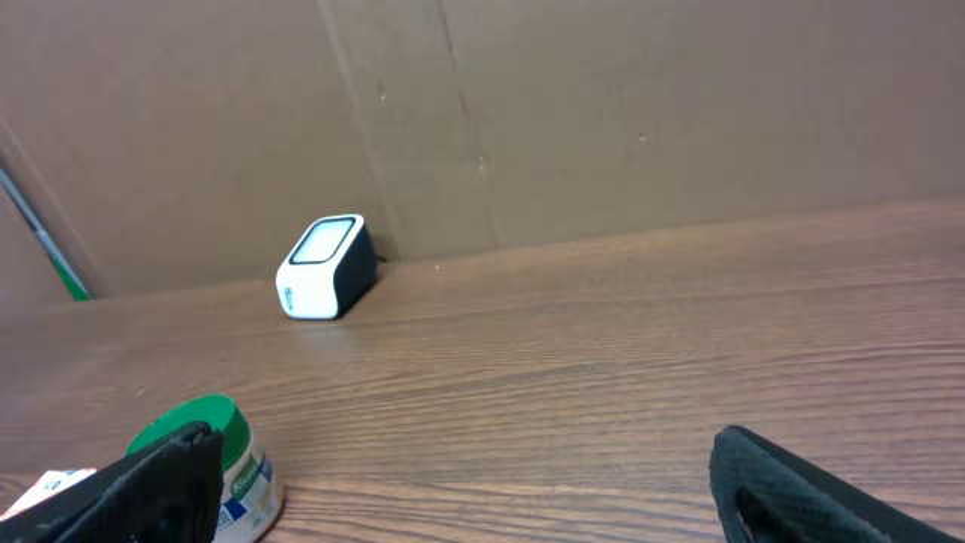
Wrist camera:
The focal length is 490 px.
lateral and vertical TCP move to the jar (centimetres): left by 14.4, then down by 18.4
forward reach from the fingertips to the green lid (centimetres): 17.6
fingertip approach distance the jar (centimetres): 14.8
the green lid L-R distance from jaws (centimetres): left by 17.3
